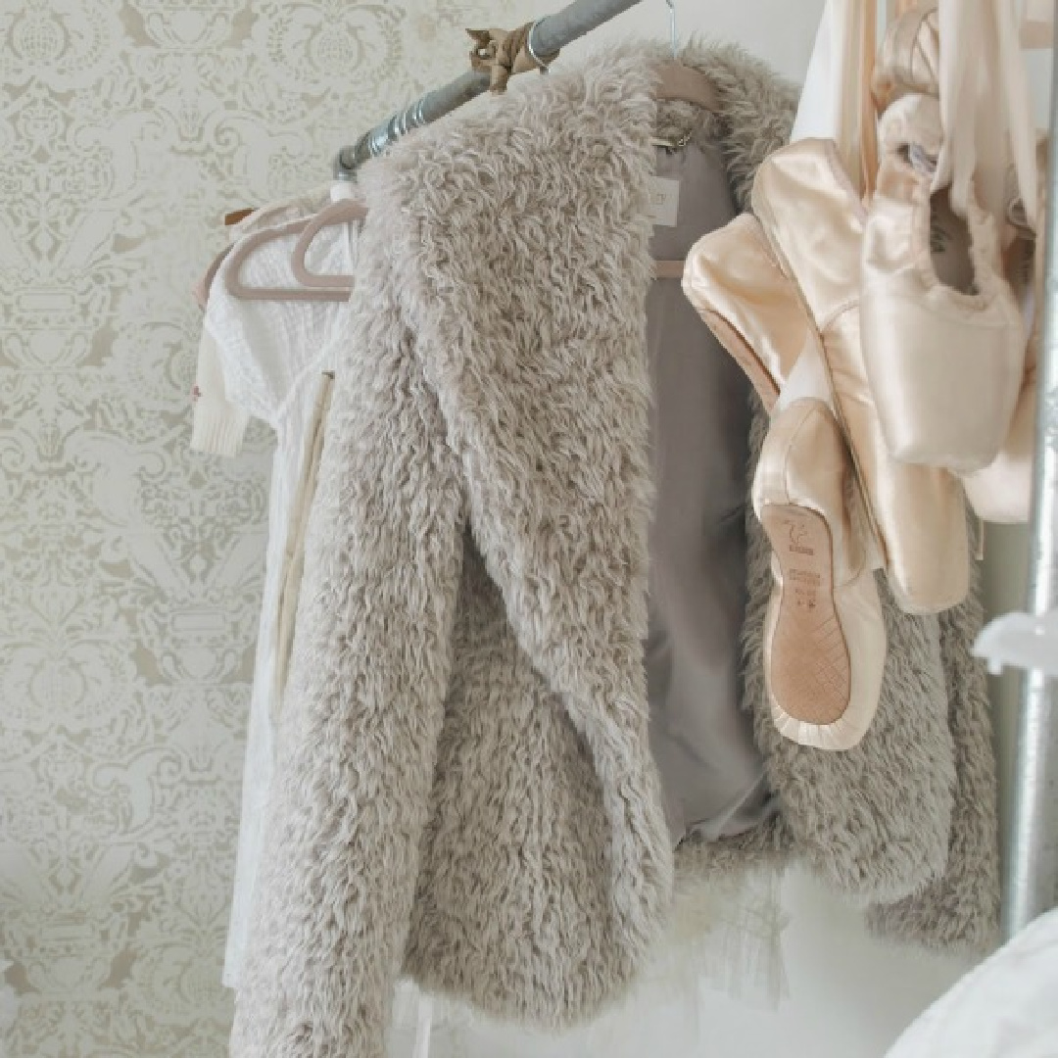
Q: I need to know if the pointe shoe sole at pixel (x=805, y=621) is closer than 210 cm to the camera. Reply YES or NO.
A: YES
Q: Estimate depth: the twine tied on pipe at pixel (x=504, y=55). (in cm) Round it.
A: about 114 cm
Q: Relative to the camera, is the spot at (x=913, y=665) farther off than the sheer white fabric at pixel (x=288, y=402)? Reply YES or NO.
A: NO
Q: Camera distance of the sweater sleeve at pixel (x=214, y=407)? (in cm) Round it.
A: about 138 cm
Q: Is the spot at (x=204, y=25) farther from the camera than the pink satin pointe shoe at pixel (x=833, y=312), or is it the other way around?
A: the spot at (x=204, y=25)
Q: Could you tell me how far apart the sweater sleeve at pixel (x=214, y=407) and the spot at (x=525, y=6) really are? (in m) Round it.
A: about 0.52 m
